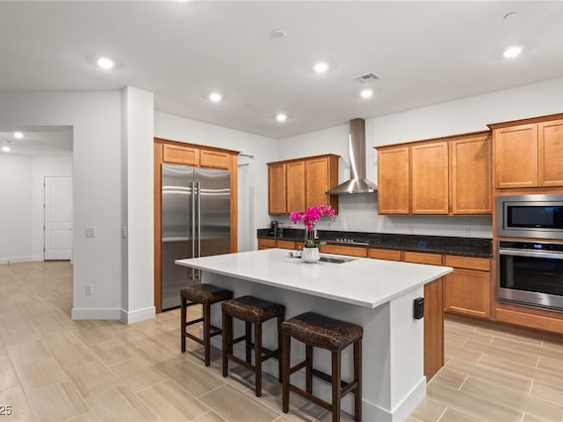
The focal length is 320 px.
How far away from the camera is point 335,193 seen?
5.18 metres

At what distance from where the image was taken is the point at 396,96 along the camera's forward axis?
4.20 metres

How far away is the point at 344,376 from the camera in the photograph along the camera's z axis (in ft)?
7.06

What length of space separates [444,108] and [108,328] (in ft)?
16.6

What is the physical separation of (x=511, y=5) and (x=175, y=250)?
4.22 m

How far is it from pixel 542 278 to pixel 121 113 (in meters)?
5.02

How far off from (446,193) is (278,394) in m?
3.26

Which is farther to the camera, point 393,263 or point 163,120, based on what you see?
point 163,120

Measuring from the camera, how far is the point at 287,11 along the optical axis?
2.38m

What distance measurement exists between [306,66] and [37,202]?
27.0 feet

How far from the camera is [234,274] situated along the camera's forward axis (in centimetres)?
239

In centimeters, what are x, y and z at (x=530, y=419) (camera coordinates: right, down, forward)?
(158, 133, 210)

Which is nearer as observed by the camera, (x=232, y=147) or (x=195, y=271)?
(x=195, y=271)

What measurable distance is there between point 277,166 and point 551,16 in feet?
14.0

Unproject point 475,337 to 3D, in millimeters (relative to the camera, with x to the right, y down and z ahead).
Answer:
(2044, 1335, 3476)

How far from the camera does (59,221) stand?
824 cm

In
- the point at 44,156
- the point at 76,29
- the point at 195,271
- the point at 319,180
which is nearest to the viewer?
the point at 76,29

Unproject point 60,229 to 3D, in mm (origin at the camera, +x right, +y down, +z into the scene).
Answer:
(-5723, 476, 8223)

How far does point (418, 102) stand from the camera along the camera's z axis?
4.45 metres

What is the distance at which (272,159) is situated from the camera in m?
6.52

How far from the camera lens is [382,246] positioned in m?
4.47

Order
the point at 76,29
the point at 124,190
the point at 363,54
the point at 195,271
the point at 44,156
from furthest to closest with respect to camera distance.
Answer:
1. the point at 44,156
2. the point at 195,271
3. the point at 124,190
4. the point at 363,54
5. the point at 76,29

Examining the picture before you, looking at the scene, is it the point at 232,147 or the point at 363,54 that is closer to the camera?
the point at 363,54
